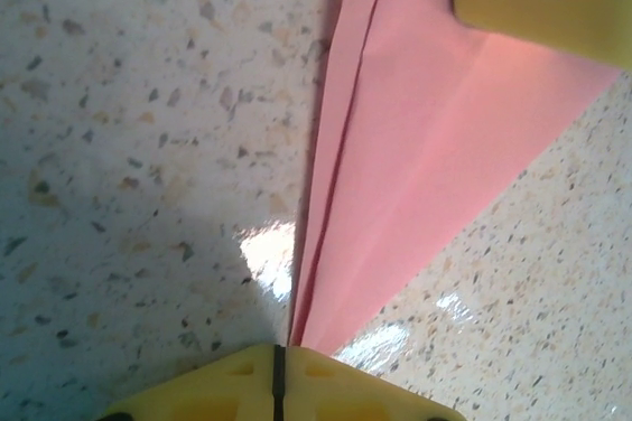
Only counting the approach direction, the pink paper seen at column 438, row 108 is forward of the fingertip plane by 0.031 m.
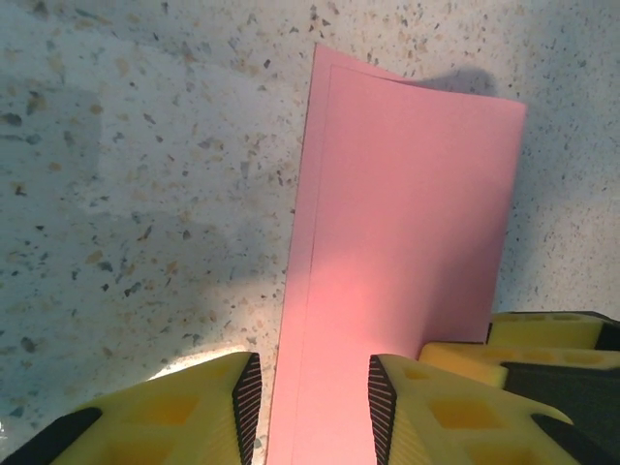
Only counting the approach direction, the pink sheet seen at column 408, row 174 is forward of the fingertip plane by 0.063 m.
